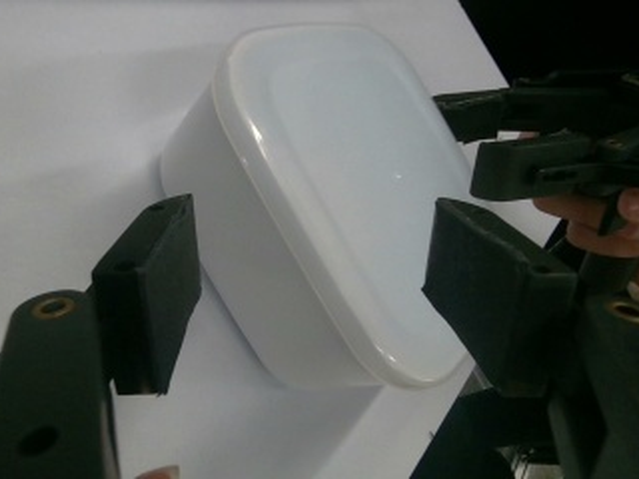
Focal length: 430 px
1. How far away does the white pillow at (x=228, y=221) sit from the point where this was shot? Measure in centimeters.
I can't answer that: there isn't a white pillow in the photo.
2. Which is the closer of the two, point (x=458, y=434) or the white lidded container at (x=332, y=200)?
The white lidded container at (x=332, y=200).
